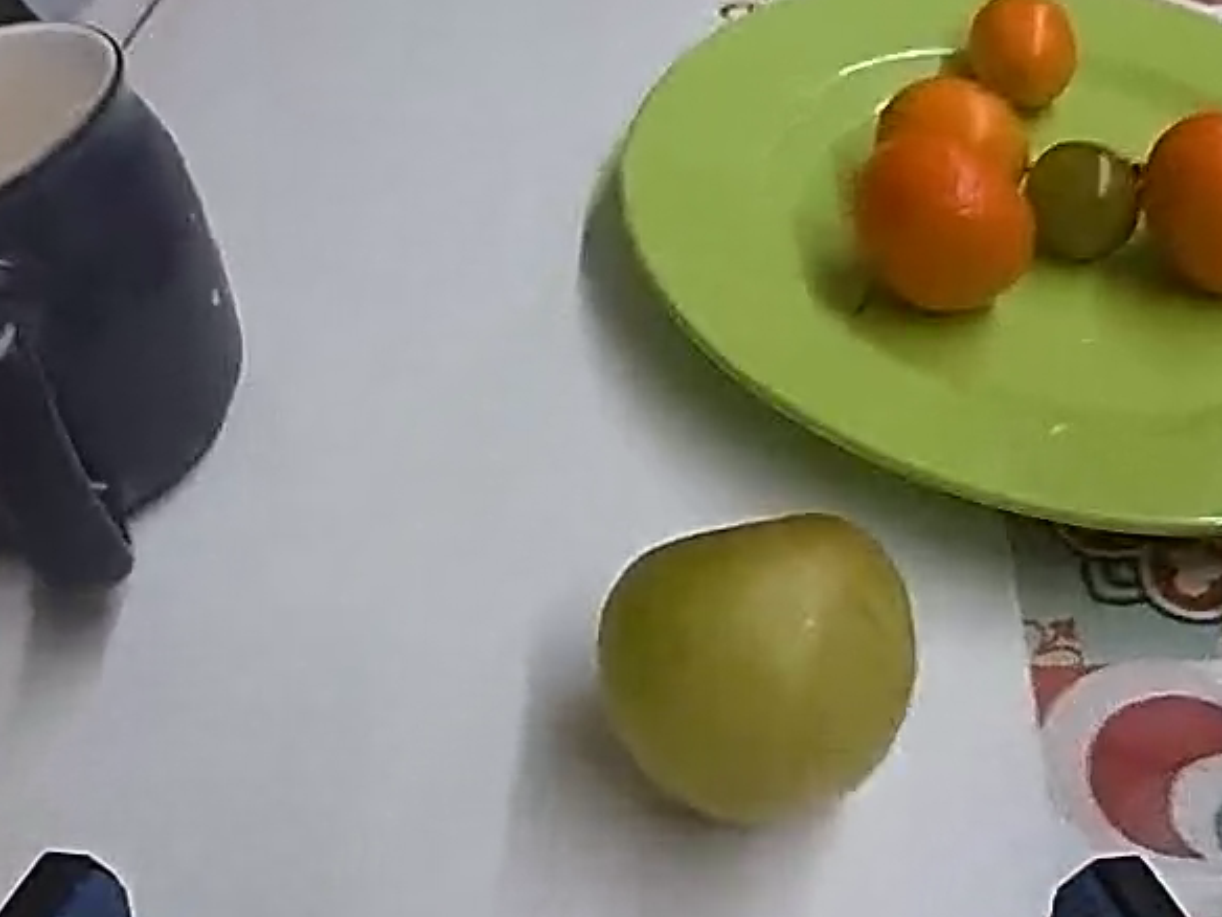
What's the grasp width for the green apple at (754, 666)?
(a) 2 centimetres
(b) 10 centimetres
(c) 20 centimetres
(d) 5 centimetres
d
